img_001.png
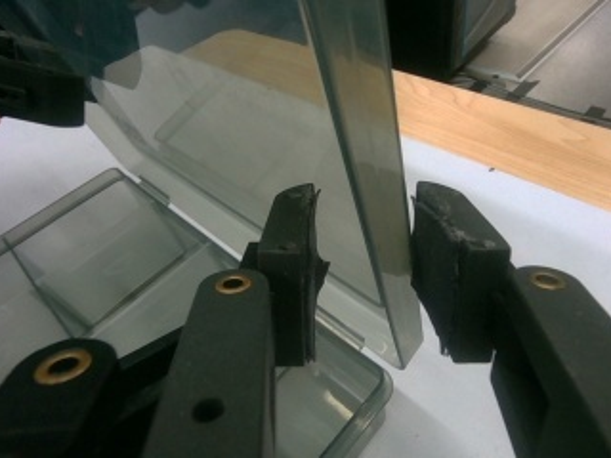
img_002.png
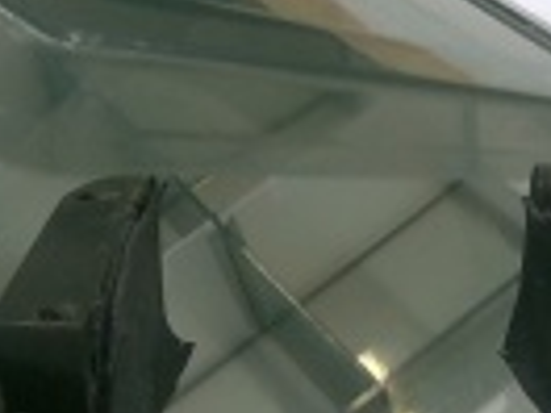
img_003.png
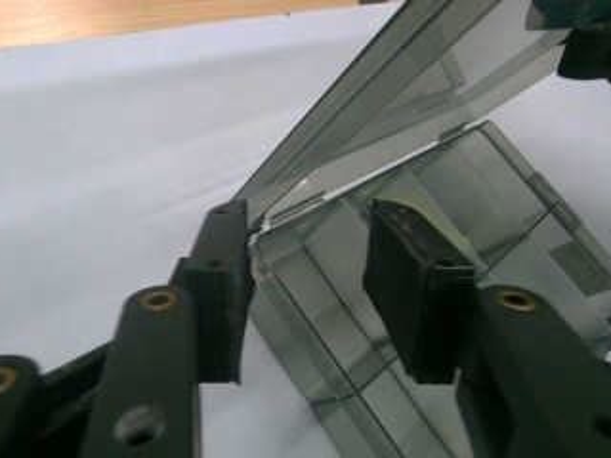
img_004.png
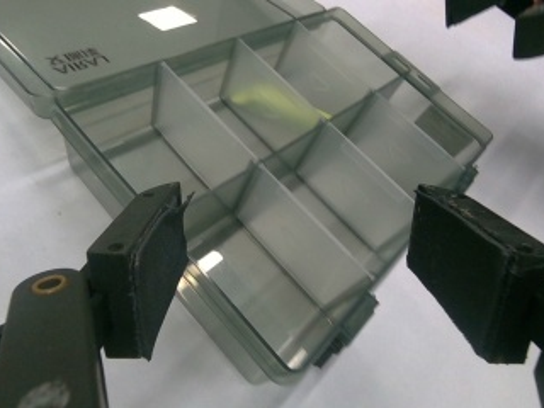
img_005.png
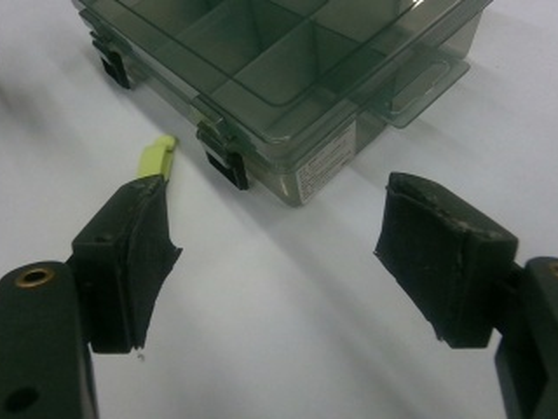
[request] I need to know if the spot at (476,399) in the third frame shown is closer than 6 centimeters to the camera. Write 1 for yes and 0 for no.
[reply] 0
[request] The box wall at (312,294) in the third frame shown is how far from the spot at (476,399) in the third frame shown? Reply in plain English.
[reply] The spot at (476,399) in the third frame shown and the box wall at (312,294) in the third frame shown sit about 13.0 centimeters from each other.
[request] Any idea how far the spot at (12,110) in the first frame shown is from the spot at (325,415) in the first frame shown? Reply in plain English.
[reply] Between the spot at (12,110) in the first frame shown and the spot at (325,415) in the first frame shown, the distance is 18.3 centimeters.
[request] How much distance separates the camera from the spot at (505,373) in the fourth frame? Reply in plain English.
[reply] The spot at (505,373) in the fourth frame lies at roughly 18.5 centimeters from the camera.
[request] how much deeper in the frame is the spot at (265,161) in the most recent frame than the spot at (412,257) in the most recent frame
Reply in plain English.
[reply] The spot at (265,161) in the most recent frame is farther from the camera than the spot at (412,257) in the most recent frame by 4.7 centimeters.
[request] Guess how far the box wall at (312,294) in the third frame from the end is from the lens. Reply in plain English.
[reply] The distance from the camera to the box wall at (312,294) in the third frame from the end is 20.1 centimeters.
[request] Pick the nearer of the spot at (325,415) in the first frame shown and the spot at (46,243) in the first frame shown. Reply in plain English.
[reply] Between the spot at (325,415) in the first frame shown and the spot at (46,243) in the first frame shown, the one more in the foreground is the spot at (325,415) in the first frame shown.
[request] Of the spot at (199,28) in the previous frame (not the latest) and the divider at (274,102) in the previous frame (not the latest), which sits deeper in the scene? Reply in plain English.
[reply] Of the spot at (199,28) in the previous frame (not the latest) and the divider at (274,102) in the previous frame (not the latest), the one sitting further away is the spot at (199,28) in the previous frame (not the latest).
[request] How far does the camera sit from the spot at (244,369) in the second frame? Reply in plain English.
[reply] Measured from the camera, the spot at (244,369) in the second frame is 19.9 centimeters away.
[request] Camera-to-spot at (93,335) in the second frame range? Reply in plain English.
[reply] Measured from the camera, the spot at (93,335) in the second frame is 7.6 centimeters away.
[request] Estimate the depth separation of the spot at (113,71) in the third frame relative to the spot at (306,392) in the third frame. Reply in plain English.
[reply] Seen from the camera, the spot at (113,71) in the third frame lies further off than the spot at (306,392) in the third frame by about 4.0 centimeters.
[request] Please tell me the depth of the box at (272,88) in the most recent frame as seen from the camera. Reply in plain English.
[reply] The box at (272,88) in the most recent frame appears at a camera distance of 15.1 centimeters.
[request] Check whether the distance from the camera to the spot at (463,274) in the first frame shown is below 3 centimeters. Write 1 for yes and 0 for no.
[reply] 0
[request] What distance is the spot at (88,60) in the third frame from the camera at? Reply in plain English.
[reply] Judging by eye, the spot at (88,60) in the third frame is 20.6 centimeters from the camera.
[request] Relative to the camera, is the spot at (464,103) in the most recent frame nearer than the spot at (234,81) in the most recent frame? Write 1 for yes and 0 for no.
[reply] 0
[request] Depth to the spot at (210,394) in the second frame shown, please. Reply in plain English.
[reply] The spot at (210,394) in the second frame shown sits 19.7 centimeters from the camera.
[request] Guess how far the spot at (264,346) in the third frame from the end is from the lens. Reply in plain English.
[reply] From the lens, the spot at (264,346) in the third frame from the end is about 18.0 centimeters away.
